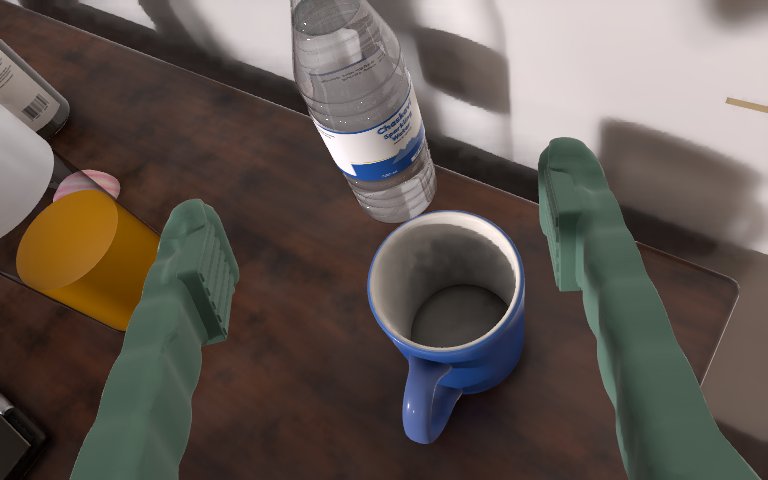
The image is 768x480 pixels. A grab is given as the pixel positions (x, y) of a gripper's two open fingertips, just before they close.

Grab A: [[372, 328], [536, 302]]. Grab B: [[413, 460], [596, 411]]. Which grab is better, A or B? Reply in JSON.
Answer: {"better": "A", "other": "misses"}

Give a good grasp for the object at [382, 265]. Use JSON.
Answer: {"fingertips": [[377, 346], [539, 300]]}

